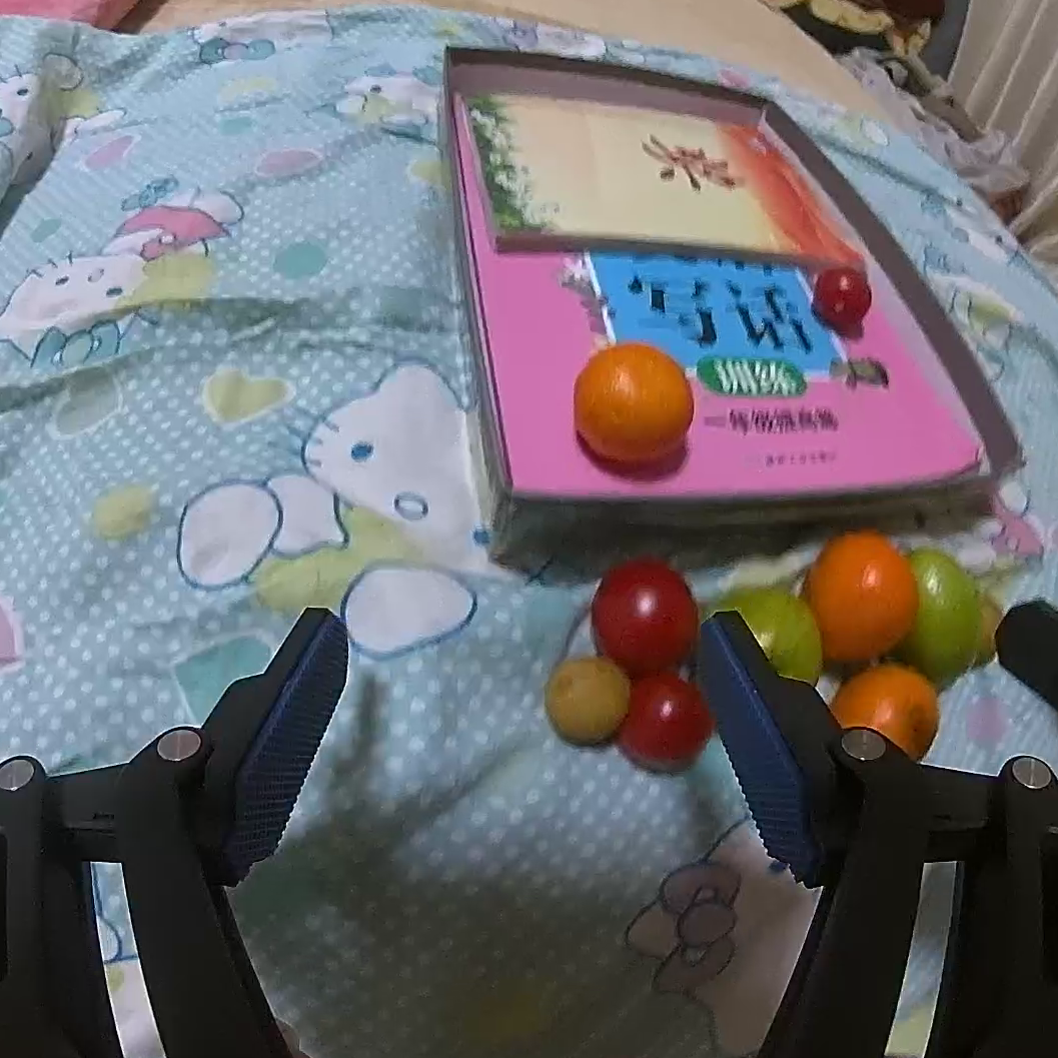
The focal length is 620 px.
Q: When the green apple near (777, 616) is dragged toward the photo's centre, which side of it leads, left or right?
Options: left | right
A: left
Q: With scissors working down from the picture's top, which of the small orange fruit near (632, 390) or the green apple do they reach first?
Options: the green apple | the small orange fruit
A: the small orange fruit
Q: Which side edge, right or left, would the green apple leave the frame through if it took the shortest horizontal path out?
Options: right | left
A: right
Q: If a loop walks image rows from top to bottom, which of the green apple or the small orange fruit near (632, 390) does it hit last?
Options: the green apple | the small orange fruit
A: the green apple
